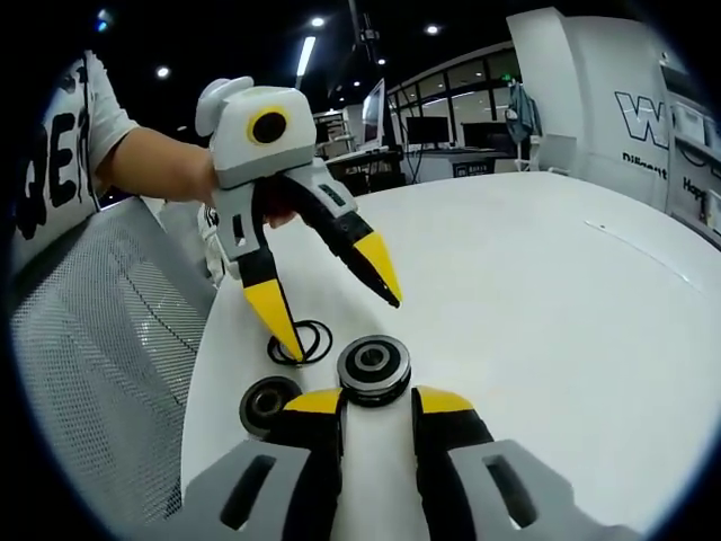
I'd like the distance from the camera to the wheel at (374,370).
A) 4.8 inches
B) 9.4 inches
A) 4.8 inches
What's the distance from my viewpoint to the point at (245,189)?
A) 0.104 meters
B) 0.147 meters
B) 0.147 meters
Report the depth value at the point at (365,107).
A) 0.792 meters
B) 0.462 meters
A) 0.792 meters
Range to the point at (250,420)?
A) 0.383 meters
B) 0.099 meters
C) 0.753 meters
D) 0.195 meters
B) 0.099 meters
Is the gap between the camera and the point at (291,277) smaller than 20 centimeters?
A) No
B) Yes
A) No
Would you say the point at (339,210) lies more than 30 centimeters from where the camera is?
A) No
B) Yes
A) No
